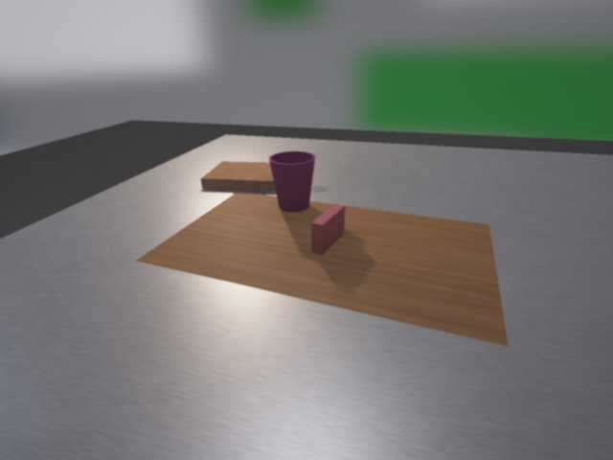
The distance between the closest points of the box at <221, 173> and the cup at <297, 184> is 5.3 centimeters.
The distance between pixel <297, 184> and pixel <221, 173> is 22.0 centimeters.
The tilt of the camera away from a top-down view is 62°.
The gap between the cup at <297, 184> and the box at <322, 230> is 8.1 centimeters.
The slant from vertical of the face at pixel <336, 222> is 0°.
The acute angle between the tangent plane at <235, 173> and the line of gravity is 90°.
